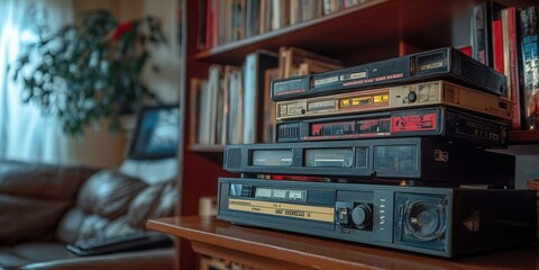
**Question:** Size comparison between the vintage electronic device located at (376,160) and the top vcr unit, please. Which is bigger? Return JSON.
**Answer:** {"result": "vintage electronic device"}

**Question:** Which is the closer of the two, the red book spine located at (513,68) or the sofa cushion located at (100,207)? Return JSON.
**Answer:** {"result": "red book spine"}

**Question:** How long is the red book spine located at (513,68) at its longest point? Give it in cm. Return JSON.
**Answer:** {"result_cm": 26}

